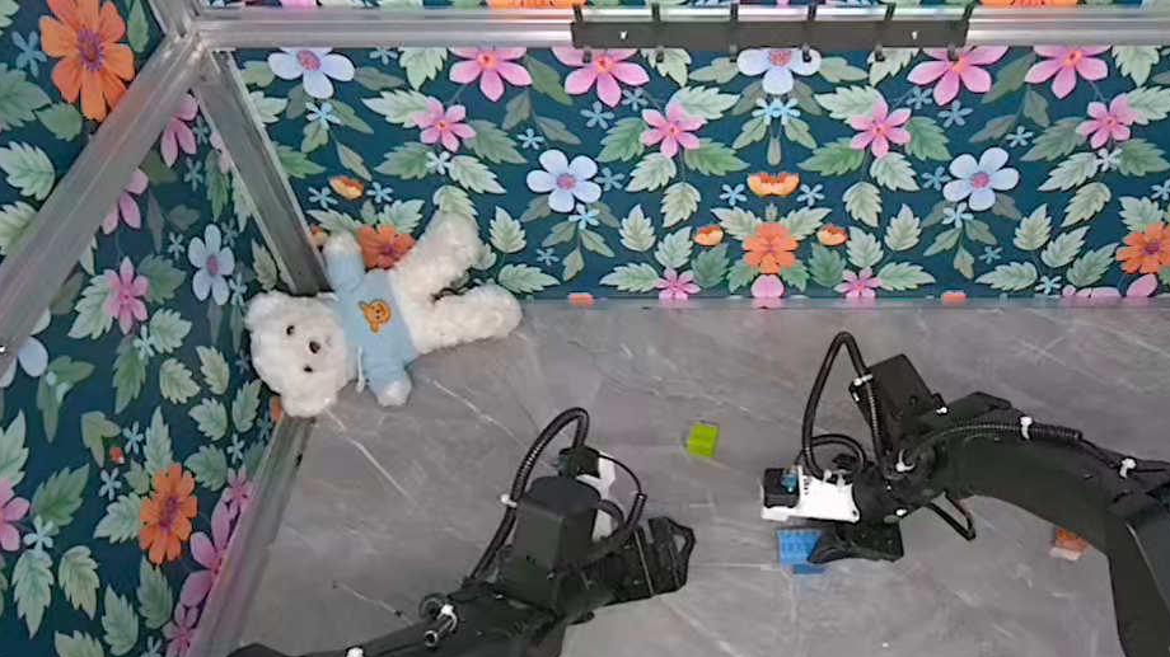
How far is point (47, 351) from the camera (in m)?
0.791
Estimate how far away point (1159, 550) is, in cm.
54.8
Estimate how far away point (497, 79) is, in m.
1.015
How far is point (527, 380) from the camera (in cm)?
115.0
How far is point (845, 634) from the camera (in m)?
0.942
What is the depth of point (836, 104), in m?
1.044
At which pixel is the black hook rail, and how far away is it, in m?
(597, 28), 0.930 m
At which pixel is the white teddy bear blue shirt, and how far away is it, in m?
(370, 323), 1.097 m
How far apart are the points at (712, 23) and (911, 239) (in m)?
0.396
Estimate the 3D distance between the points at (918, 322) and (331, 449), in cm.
74.5
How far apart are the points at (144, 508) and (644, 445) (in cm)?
50.9
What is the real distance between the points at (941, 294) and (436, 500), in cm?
69.7
